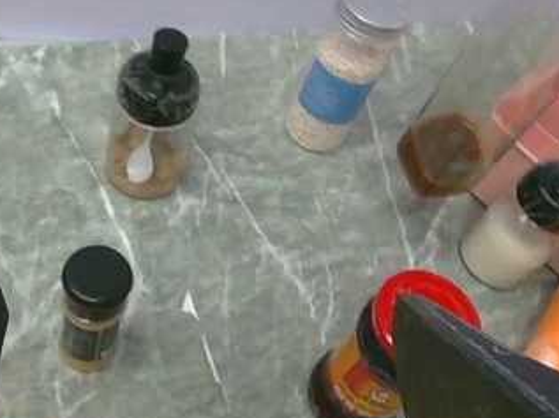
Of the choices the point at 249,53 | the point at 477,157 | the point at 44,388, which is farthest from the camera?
the point at 249,53

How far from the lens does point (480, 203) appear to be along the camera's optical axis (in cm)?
66.3

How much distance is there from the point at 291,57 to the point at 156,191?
23.7 cm

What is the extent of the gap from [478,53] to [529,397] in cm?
42.4

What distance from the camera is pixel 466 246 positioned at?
1.999 ft

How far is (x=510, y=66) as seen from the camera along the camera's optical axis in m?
0.465

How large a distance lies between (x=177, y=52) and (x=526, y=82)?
23.1 cm

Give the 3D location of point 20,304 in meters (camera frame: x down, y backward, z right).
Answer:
(0.068, -0.475, -0.184)

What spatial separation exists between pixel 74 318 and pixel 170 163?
0.556 feet

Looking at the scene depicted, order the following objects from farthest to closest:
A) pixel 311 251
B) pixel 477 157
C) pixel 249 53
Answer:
1. pixel 249 53
2. pixel 311 251
3. pixel 477 157

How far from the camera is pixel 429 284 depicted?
16.36 inches

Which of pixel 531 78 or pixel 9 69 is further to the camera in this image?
pixel 9 69

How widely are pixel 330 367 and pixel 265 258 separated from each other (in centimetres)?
12.4

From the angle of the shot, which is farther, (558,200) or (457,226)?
(457,226)

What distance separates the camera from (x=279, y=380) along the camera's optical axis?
50.1 cm

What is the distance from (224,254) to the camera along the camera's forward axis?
1.801 feet

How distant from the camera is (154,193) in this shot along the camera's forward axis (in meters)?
0.554

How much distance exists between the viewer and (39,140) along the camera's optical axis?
1.840ft

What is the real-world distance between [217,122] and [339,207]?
13.4 cm

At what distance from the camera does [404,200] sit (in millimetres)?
640

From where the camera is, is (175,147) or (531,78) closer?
(531,78)

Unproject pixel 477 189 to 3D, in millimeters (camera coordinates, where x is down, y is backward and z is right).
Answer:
(-18, -651, 180)

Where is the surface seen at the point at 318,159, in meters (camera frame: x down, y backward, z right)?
(-0.045, -0.638, 0.034)
